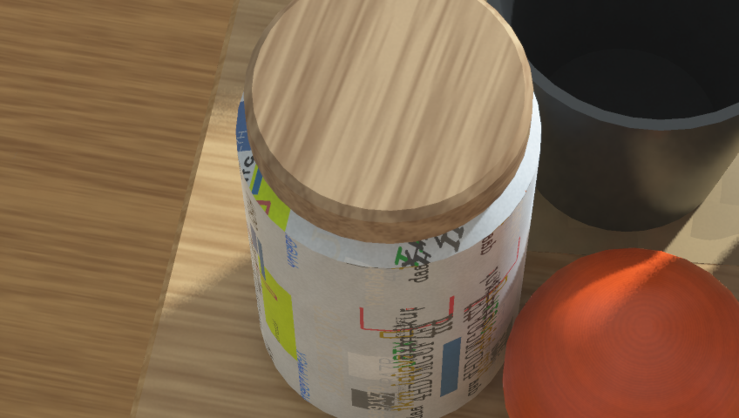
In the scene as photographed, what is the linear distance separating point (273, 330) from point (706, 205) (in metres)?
0.135

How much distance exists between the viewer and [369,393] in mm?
578

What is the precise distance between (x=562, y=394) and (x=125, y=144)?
1.057m

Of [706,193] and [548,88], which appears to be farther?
[706,193]

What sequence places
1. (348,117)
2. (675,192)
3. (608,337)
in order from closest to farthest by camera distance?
1. (348,117)
2. (608,337)
3. (675,192)

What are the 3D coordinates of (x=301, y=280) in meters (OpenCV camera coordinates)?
(-0.016, 0.017, 0.529)

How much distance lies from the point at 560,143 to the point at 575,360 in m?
0.063

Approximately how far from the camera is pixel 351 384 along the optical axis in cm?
57.5

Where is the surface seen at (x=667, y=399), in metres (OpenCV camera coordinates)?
(0.072, 0.046, 0.544)

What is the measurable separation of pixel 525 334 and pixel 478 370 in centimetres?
2.7

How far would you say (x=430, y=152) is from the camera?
1.629ft

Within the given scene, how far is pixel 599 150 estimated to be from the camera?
570 mm

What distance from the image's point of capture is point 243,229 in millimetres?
633

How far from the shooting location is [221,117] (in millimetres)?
648

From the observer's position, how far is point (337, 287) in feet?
1.710

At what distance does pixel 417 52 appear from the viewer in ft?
1.666

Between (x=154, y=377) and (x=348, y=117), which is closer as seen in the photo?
(x=348, y=117)

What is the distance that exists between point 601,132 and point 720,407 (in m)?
0.074

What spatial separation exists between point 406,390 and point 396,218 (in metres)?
0.096

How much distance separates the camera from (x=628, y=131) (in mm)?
551

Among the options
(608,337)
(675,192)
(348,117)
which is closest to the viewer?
(348,117)

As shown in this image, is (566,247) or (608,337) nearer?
(608,337)

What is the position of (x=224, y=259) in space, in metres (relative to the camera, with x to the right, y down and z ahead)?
(-0.041, 0.014, 0.629)
